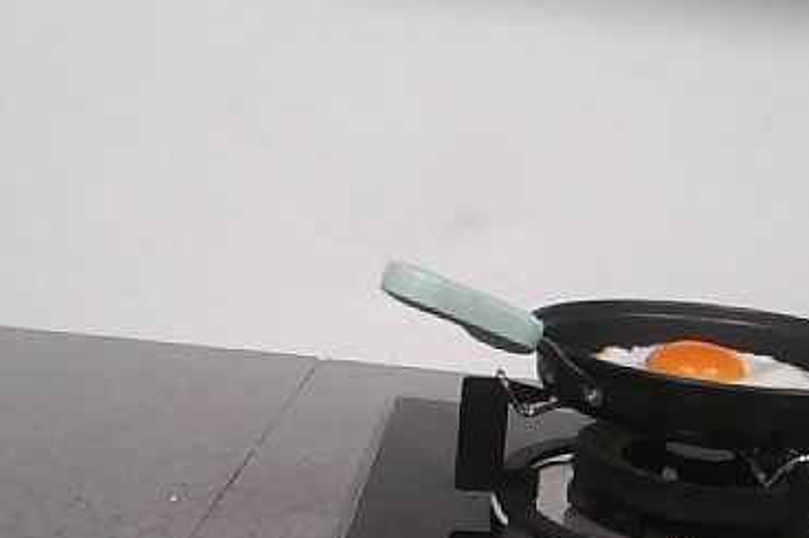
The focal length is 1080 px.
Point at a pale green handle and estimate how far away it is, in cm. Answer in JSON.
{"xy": [493, 321], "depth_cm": 37.6}
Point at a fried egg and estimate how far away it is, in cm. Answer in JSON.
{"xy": [702, 361], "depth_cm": 45.6}
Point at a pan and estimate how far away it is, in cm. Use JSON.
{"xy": [645, 400], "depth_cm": 38.9}
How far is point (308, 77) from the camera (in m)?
0.682
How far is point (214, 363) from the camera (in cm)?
69.8
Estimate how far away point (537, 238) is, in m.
0.712
